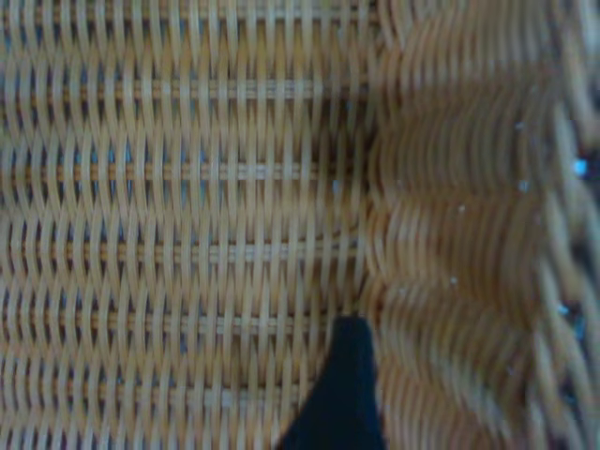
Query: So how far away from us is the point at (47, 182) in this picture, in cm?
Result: around 18.8 cm
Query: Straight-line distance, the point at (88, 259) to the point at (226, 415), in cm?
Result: around 6.9 cm
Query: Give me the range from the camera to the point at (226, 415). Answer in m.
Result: around 0.192 m
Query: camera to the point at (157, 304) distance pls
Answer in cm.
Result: around 19.1 cm
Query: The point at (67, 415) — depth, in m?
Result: around 0.196 m
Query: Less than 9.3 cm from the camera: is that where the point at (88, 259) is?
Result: no
